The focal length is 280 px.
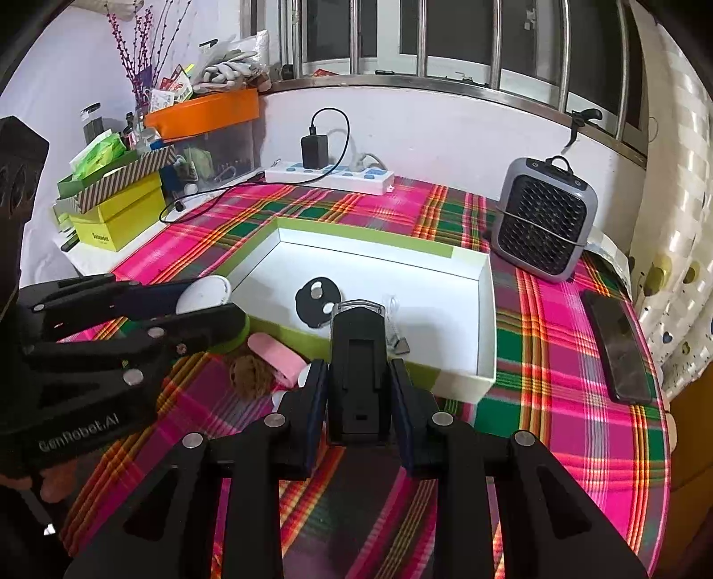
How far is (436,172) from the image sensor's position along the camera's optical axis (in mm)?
489

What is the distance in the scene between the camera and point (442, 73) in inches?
14.96

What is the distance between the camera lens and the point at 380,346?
119 millimetres

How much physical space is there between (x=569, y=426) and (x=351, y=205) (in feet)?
1.298

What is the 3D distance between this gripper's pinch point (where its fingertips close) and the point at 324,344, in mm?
54

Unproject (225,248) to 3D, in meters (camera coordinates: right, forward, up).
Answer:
(-0.168, 0.325, 0.066)

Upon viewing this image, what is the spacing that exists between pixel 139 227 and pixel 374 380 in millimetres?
515

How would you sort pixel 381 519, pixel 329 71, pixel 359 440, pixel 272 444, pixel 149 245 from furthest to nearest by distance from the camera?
pixel 329 71, pixel 149 245, pixel 381 519, pixel 359 440, pixel 272 444

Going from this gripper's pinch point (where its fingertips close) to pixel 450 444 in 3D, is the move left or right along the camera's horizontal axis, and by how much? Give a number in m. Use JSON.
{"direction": "right", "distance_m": 0.026}

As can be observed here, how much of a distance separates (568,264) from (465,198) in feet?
0.874

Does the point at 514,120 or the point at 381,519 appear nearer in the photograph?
the point at 381,519

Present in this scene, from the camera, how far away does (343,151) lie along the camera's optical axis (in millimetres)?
513

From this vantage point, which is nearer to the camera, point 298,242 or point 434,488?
point 434,488

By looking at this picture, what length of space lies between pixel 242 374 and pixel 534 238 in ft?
1.040

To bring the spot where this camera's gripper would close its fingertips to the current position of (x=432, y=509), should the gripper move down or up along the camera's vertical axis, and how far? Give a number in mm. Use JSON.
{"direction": "down", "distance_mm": 89}

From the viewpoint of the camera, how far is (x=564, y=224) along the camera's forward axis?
224mm

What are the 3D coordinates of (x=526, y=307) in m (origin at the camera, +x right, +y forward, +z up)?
(0.180, 0.247, -0.009)

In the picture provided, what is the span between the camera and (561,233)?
9.16 inches

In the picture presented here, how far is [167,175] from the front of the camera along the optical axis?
1.574ft

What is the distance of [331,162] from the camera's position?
56.2 cm

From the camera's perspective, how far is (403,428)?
78mm

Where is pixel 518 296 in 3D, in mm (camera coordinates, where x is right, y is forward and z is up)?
(177, 260, 3)

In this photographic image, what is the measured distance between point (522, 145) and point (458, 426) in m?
0.527

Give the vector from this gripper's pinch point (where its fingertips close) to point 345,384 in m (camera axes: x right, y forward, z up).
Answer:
(-0.005, -0.021, 0.001)

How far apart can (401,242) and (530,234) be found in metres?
0.154

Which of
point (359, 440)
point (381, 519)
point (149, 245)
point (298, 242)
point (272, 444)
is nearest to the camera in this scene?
point (272, 444)

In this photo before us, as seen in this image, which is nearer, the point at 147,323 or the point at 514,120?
the point at 147,323
